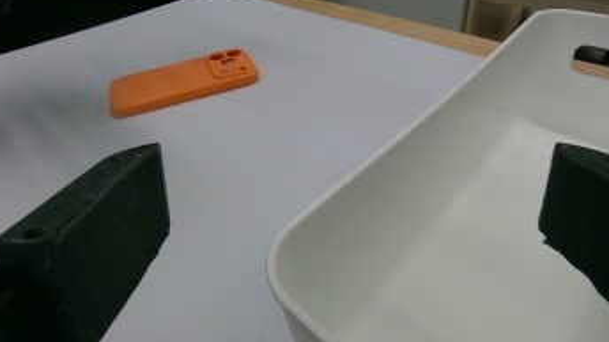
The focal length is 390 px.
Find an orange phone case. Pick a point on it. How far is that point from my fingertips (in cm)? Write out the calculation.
Where the fingertips would meet: at (348, 160), depth ≈ 11.2 cm
Orange phone case: at (160, 87), depth ≈ 38.2 cm
Ahead = object depth − fingertip depth = 38.2 − 11.2 = 27.0 cm
Right of the fingertips ≈ -16.6 cm
Down from the fingertips ≈ -5.2 cm
Straight-line distance = √(ahead² + right² + down²) = √(27.0² + (-16.6)² + (-5.2)²) = 32.1 cm
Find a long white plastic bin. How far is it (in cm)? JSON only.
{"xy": [413, 261], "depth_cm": 21.7}
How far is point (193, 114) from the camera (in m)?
0.366
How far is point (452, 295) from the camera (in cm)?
20.0
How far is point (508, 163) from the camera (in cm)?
27.7
